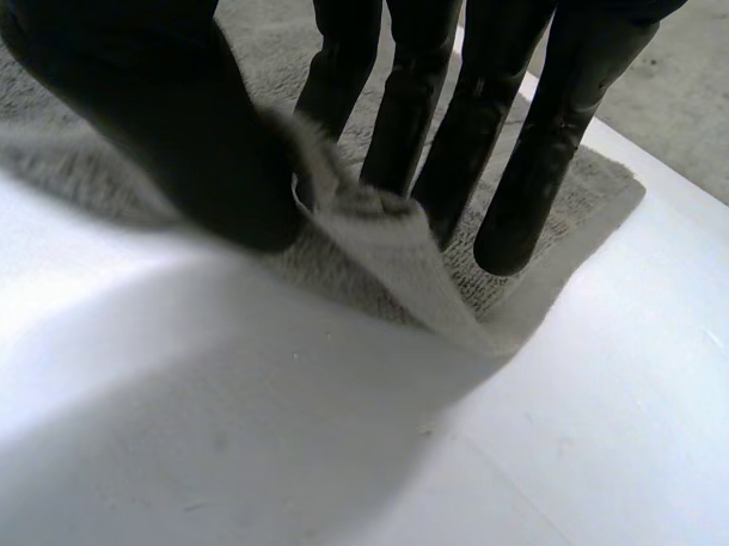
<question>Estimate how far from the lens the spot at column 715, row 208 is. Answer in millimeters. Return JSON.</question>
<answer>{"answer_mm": 488}</answer>
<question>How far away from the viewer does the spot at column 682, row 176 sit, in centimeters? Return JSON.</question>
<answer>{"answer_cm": 53.6}</answer>
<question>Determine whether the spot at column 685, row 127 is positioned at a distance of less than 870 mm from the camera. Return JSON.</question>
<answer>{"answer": true}</answer>
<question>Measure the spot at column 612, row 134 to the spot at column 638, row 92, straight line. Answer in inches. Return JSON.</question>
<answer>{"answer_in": 2.1}</answer>
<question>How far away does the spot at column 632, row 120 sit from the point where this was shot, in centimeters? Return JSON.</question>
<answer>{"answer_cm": 55.0}</answer>
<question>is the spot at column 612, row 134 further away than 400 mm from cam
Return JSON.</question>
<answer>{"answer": true}</answer>
